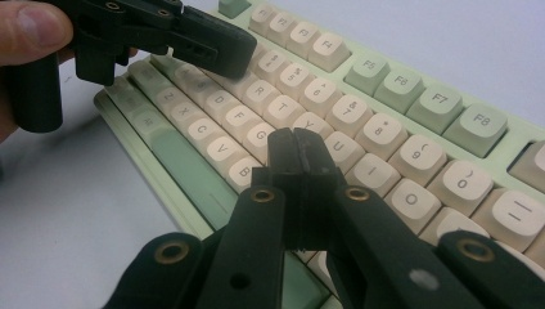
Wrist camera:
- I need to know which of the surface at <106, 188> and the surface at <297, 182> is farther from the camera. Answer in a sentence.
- Measured from the camera, the farther of the surface at <106, 188> and the surface at <297, 182> is the surface at <106, 188>.
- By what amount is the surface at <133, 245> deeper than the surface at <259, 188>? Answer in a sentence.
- The offset in depth of the surface at <133, 245> relative to the surface at <259, 188> is 7.6 cm.
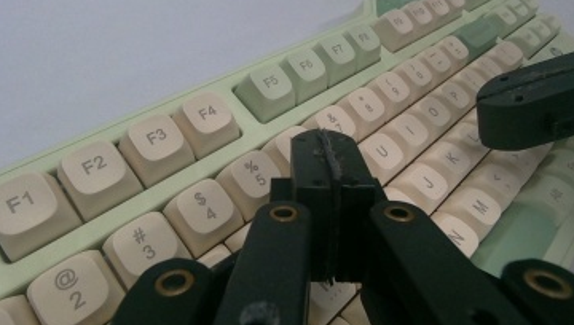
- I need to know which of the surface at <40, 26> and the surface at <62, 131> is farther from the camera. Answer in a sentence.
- Measured from the camera, the farther of the surface at <40, 26> and the surface at <62, 131> is the surface at <40, 26>.
